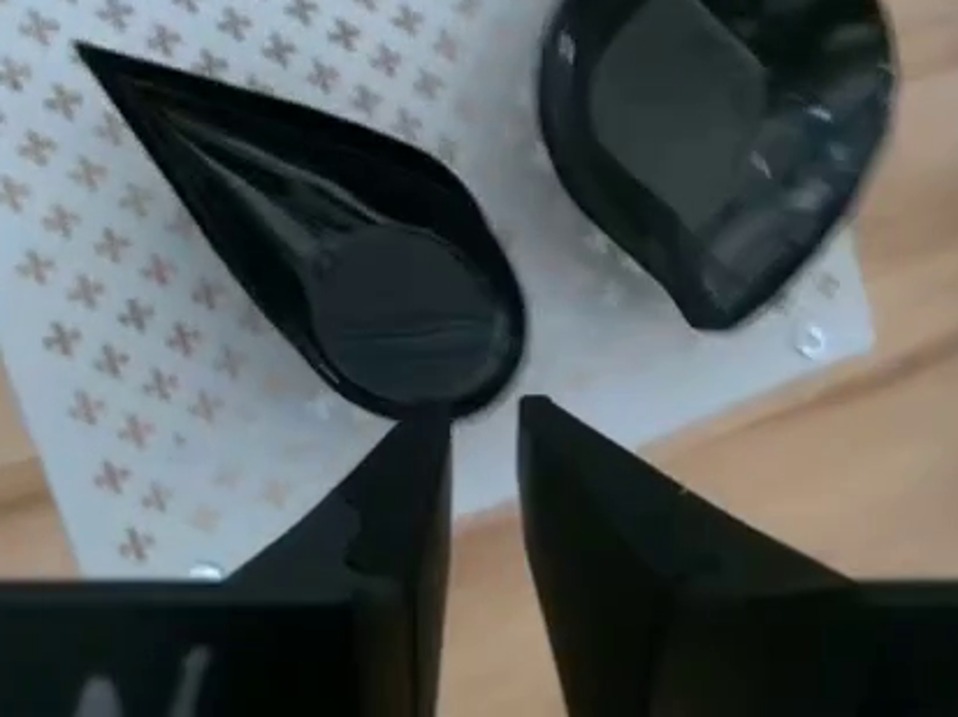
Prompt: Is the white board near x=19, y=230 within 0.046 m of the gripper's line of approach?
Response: nope

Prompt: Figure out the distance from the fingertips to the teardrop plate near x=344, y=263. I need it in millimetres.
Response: About 60 mm from the teardrop plate near x=344, y=263.

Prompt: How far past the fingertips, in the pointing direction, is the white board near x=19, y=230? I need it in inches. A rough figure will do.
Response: The white board near x=19, y=230 is 2 in ahead.

